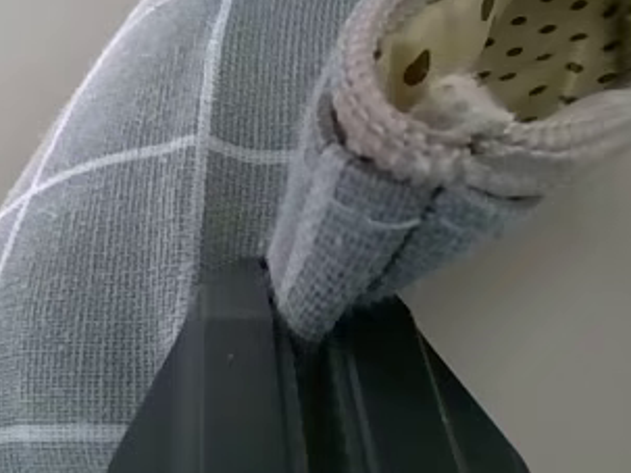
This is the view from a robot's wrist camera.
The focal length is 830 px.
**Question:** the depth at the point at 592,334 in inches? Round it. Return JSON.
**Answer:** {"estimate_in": 6}

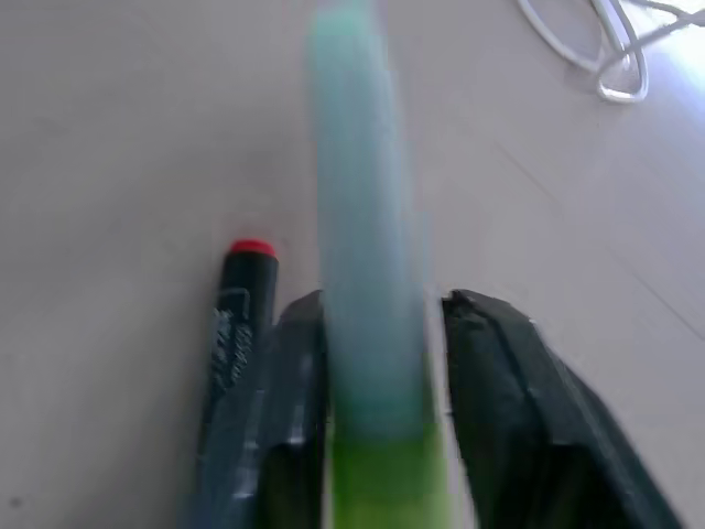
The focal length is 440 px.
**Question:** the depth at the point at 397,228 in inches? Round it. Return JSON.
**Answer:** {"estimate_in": 3}

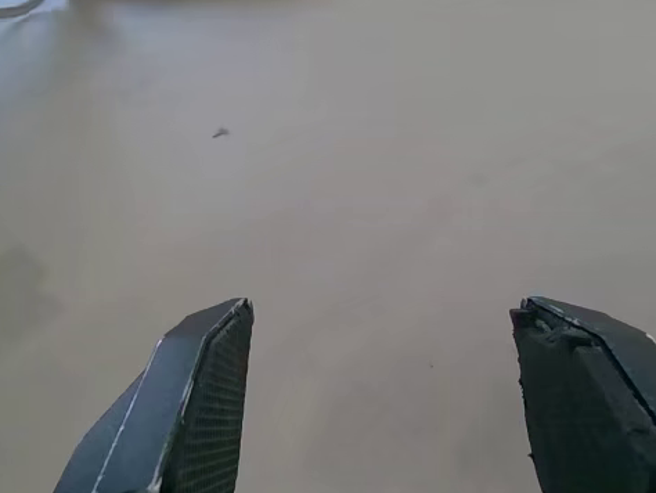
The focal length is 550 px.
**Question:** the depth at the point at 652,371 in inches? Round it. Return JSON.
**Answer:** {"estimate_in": 3}

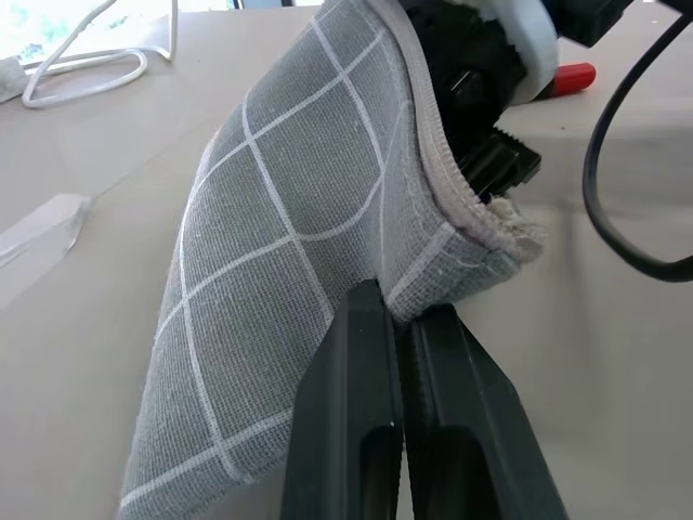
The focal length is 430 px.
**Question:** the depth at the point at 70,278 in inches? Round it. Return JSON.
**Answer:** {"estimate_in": 8}

